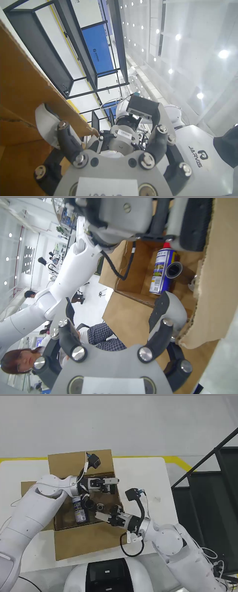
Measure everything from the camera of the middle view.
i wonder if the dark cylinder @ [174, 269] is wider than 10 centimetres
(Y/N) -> N
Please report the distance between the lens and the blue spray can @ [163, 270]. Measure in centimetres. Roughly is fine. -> 29
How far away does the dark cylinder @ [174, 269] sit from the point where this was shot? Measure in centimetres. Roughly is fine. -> 26
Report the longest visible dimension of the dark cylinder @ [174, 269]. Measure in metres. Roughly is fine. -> 0.09
